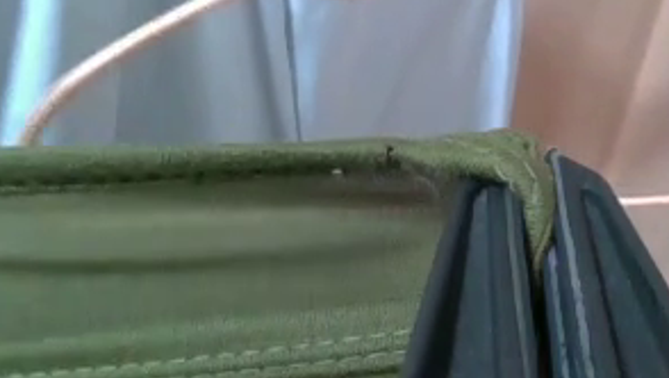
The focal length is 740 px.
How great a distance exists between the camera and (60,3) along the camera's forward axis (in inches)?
14.45

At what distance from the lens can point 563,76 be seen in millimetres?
459

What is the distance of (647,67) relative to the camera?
0.427 meters

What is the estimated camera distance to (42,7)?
0.367m

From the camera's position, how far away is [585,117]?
462 millimetres

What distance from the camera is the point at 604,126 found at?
457 millimetres

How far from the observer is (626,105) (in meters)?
0.444
